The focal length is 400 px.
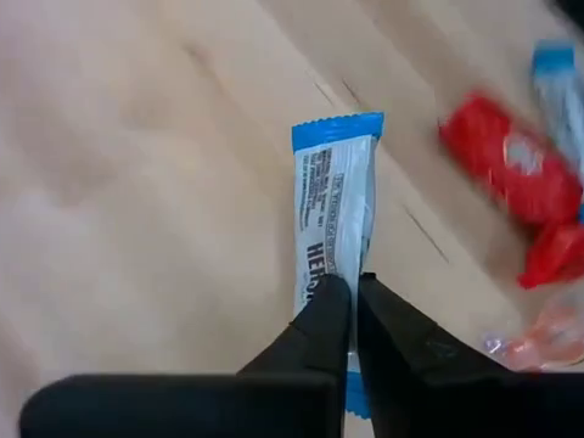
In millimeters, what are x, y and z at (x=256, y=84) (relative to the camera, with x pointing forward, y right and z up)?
(192, -17, 65)

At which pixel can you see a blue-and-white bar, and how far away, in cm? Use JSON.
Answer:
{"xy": [333, 207], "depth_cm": 10.8}

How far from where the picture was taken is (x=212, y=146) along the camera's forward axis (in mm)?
184

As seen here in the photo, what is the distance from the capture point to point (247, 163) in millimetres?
183

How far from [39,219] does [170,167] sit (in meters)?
0.058

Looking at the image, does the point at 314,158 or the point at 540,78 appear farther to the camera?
the point at 540,78

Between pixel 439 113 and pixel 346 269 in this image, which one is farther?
pixel 439 113

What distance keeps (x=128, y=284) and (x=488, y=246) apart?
163mm

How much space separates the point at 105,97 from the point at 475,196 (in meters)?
0.180

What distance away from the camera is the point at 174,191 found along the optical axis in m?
0.178

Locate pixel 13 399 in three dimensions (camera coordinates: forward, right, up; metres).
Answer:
(0.155, -0.106, -0.069)

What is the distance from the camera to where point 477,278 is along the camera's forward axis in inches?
7.03

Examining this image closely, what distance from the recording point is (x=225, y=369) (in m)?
0.163

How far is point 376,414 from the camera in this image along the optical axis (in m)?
0.080

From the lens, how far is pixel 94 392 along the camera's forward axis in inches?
1.43

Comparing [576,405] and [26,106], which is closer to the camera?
[576,405]

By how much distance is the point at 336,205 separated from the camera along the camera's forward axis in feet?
0.352

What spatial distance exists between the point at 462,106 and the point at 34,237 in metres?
0.199
